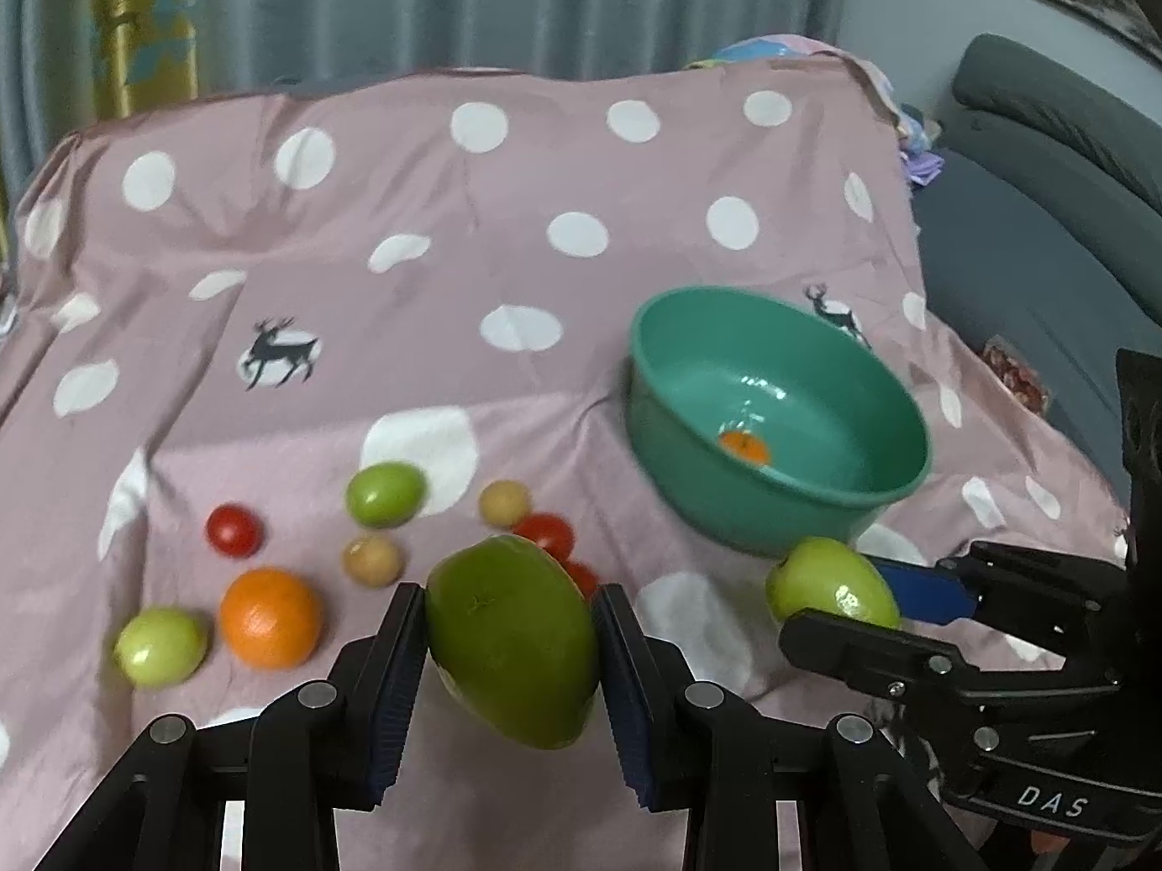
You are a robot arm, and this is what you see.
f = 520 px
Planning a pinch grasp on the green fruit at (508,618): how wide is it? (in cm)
3.3
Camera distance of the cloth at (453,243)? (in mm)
505
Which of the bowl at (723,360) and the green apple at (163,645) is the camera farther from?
bowl
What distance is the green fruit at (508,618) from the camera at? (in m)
0.099
